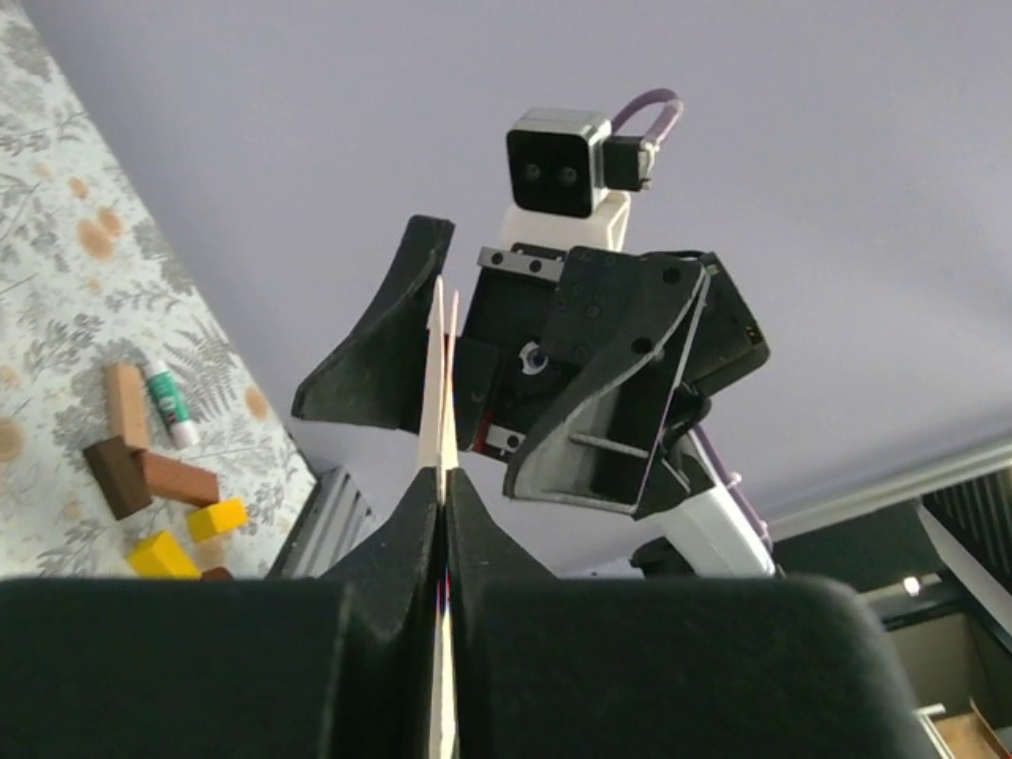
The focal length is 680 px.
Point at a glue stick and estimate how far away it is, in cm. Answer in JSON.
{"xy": [173, 410], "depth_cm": 60.4}
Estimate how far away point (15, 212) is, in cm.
53.9
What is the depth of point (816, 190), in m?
0.740
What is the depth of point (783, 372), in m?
0.822
